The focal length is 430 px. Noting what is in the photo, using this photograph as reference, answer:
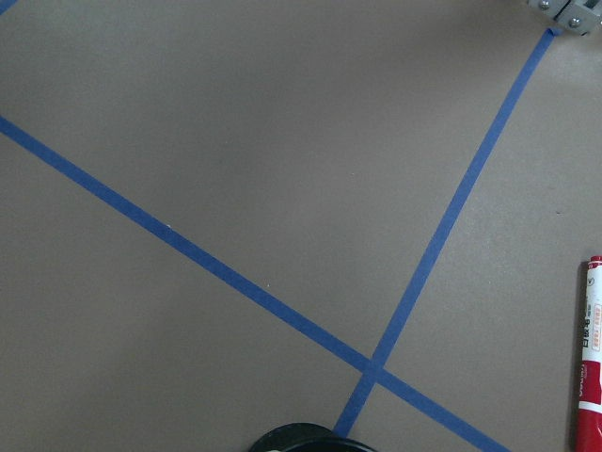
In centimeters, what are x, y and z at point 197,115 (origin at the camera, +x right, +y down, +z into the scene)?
(-8.1, -8.5, 33.7)

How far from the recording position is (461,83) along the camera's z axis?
37.8cm

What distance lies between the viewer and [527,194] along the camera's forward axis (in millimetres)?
349

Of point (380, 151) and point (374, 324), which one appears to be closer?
point (374, 324)

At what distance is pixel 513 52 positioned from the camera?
1.301ft

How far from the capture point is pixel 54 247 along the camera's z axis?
291 mm

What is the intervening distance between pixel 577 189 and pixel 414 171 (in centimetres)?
13.9

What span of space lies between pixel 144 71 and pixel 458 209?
27.0 centimetres

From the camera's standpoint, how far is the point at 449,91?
0.374m

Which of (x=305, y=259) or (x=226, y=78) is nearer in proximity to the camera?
(x=305, y=259)

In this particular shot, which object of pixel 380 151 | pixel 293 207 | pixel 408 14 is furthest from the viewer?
pixel 408 14

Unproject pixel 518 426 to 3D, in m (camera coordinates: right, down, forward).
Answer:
(0.146, 0.135, 0.290)

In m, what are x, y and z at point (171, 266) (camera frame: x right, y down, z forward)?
(-0.088, 0.029, 0.296)

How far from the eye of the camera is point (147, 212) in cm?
30.7

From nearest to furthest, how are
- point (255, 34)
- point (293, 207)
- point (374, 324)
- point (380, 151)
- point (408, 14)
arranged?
1. point (374, 324)
2. point (293, 207)
3. point (380, 151)
4. point (255, 34)
5. point (408, 14)

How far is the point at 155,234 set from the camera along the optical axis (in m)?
0.302

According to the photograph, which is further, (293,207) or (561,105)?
(561,105)

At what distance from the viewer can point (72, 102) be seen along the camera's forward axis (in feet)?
1.073

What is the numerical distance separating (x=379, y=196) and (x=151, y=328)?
188mm

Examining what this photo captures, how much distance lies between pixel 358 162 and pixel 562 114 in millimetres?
194

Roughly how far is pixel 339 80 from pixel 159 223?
0.614 feet

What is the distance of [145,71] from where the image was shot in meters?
0.344

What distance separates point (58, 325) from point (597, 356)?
0.361 meters
